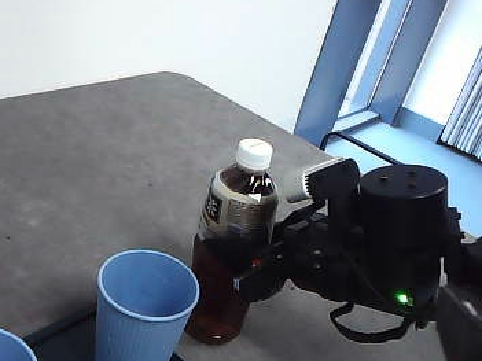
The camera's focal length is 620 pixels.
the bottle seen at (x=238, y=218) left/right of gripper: right
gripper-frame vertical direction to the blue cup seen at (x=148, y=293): down
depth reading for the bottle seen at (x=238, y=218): 55.7 cm
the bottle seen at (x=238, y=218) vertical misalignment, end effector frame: down: 17.5 cm
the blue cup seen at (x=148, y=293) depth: 55.1 cm
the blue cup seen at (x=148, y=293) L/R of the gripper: left
